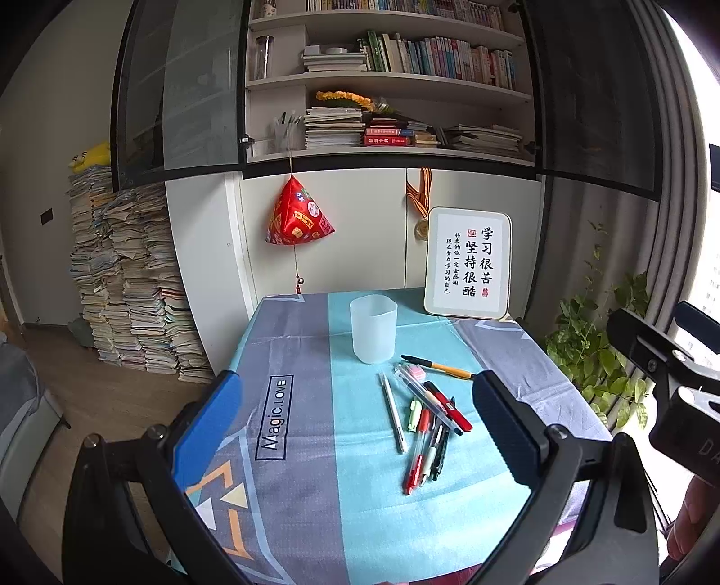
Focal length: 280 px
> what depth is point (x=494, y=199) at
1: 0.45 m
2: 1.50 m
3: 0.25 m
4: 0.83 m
4: 0.83 m
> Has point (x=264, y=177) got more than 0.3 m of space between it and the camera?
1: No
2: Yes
2: Yes
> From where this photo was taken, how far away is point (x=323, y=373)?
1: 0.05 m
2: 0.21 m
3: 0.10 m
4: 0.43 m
4: 0.43 m
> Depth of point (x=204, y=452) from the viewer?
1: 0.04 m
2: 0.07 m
2: 0.07 m
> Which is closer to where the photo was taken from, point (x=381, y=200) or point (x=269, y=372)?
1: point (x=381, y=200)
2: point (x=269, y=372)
2: point (x=269, y=372)
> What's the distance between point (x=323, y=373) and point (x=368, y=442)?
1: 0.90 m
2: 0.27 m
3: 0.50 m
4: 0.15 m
4: 0.15 m
